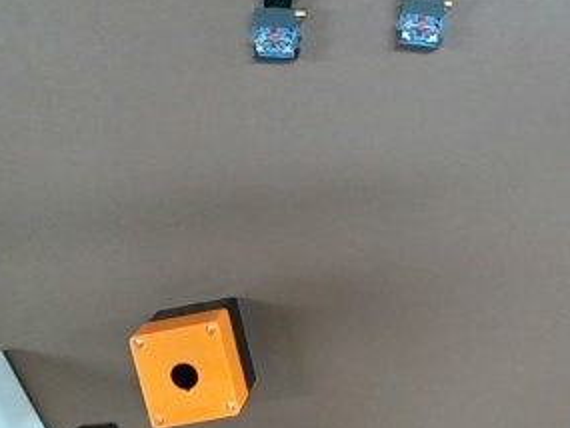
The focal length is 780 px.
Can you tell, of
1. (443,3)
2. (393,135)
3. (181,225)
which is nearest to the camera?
(443,3)

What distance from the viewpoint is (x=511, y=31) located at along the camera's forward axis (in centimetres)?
58.9

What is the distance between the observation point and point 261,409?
0.69 metres

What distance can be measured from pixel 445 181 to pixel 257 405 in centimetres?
25.4

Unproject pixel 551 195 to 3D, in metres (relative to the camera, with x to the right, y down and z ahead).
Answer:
(0.217, -0.015, 0.611)

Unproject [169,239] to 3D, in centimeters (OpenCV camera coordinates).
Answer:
(-9.4, 2.0, 67.5)

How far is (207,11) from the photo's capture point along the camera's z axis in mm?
628

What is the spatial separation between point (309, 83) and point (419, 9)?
109mm

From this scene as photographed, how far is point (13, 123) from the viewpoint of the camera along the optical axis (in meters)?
0.68

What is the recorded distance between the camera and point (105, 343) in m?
0.70

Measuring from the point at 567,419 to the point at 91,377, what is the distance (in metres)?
0.41

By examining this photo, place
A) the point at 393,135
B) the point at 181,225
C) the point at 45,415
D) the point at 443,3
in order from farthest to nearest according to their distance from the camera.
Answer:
the point at 45,415, the point at 181,225, the point at 393,135, the point at 443,3

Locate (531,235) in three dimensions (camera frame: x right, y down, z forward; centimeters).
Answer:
(20.3, 1.8, 62.1)

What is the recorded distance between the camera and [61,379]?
71.7 centimetres

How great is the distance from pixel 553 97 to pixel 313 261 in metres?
0.24

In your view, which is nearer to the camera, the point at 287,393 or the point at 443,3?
the point at 443,3

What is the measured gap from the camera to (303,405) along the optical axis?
686 mm

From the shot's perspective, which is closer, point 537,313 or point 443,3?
point 443,3

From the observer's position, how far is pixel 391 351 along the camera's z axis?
2.173 feet

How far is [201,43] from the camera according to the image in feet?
2.08

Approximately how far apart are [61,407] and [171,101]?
0.945 feet

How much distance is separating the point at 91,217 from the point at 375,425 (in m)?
0.30
